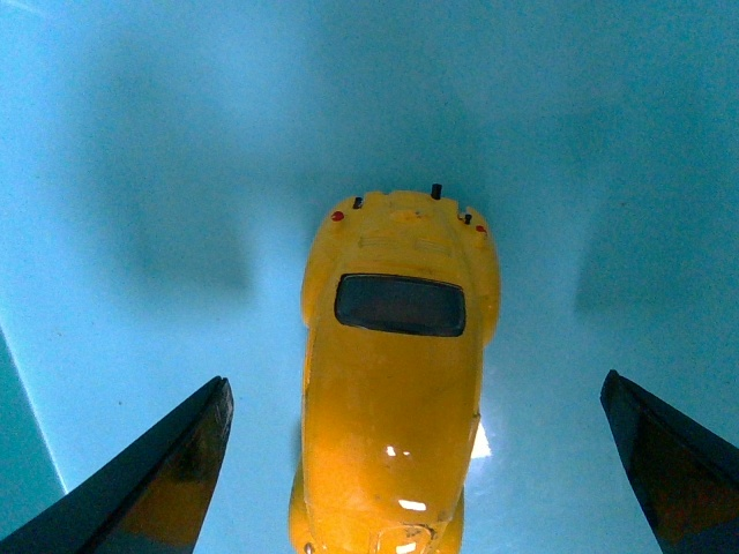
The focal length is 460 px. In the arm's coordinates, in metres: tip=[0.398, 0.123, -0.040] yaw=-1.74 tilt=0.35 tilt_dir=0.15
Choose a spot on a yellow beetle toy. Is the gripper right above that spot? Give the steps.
Yellow beetle toy: pixel (393, 380)
Where the gripper would land: (409, 380)
Offset right in the picture: about -0.003 m
Offset up in the picture: about 0.008 m
Picture right, in the arm's axes = (cos(yaw), sin(yaw)) = (cos(-1.74), sin(-1.74)) = (-0.168, -0.986)
Picture up, in the arm's axes = (-sin(yaw), cos(yaw)) = (0.986, -0.168)
Move = offset right * picture right + offset up * picture up = -0.003 * (-0.168, -0.986) + 0.008 * (0.986, -0.168) = (0.008, 0.002) m
New position = tip + move = (0.398, 0.123) + (0.008, 0.002) = (0.406, 0.125) m
Distance to move = sqrt(0.008^2 + 0.002^2) = 0.008 m
Lined up (within 0.02 m)? 0.008 < 0.02, so yes
